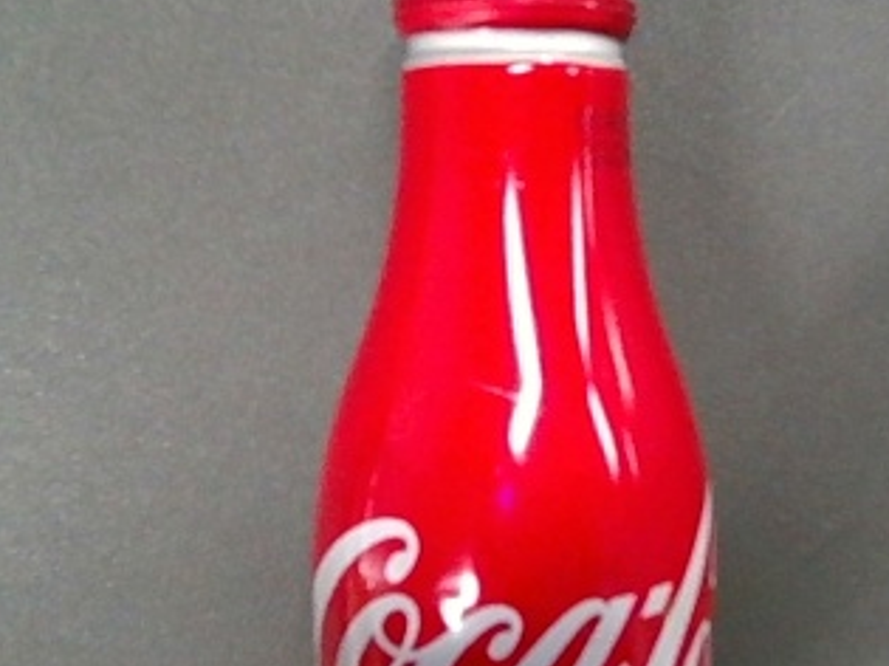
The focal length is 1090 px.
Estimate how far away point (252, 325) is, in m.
0.160
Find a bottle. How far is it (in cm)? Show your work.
Position in the image: (517, 526)
Opposite edges: (328, 457), (704, 457)
Apparent span = 704 - 328 = 376 px
Real span: about 4.3 cm
Distance from the camera = focal length * real span / apparent span = 1090 * 4.3 / 376 = 12.5 cm
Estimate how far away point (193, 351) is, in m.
0.160
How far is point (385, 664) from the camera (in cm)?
11.9
